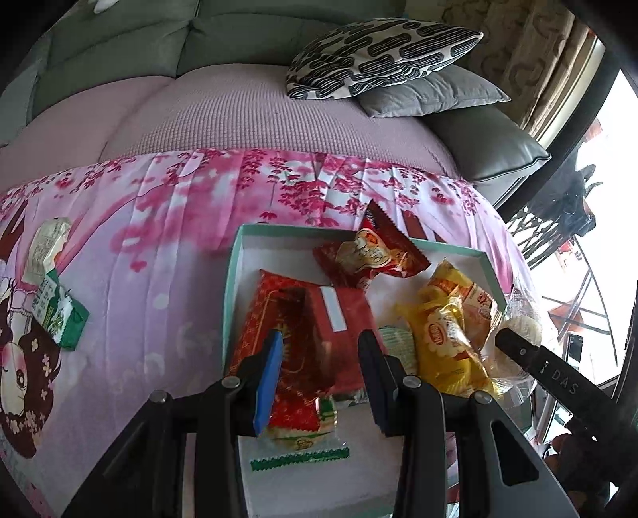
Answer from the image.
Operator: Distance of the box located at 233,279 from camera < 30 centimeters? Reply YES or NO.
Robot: YES
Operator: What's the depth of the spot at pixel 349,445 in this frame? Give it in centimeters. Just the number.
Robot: 14.7
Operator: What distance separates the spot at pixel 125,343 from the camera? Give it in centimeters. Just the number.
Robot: 14.2
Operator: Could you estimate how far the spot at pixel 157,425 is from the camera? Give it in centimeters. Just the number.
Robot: 5.1
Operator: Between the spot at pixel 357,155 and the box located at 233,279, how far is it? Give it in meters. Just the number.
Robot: 0.284
